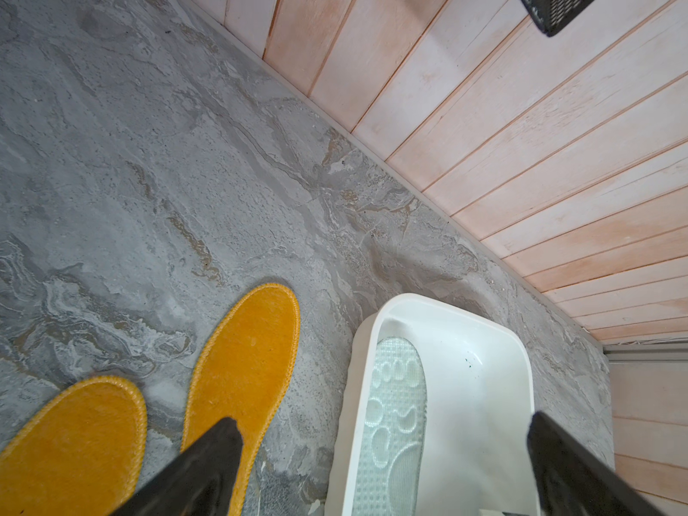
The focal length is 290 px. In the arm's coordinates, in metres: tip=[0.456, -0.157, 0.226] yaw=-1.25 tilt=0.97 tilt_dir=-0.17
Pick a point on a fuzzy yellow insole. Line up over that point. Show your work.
Fuzzy yellow insole: pixel (241, 377)
Spot straight below the gripper: (254, 394)
Offset right in the image ≈ -0.012 m
Offset up in the image ≈ 0.014 m
Image right, in the arm's axes = (cos(yaw), sin(yaw)) = (cos(-1.25), sin(-1.25)) = (0.315, -0.949)
Image up, in the arm's axes = (-sin(yaw), cos(yaw)) = (0.949, 0.315)
Move = offset right × image right + offset up × image up = -0.012 × (0.315, -0.949) + 0.014 × (0.949, 0.315) = (0.010, 0.016) m
New position = tip + move = (0.456, -0.157) + (0.010, 0.016) = (0.466, -0.141) m
Distance to move = √(0.010² + 0.016²) = 0.019 m
Lined up already (within 0.02 m)? 0.019 < 0.02, so yes
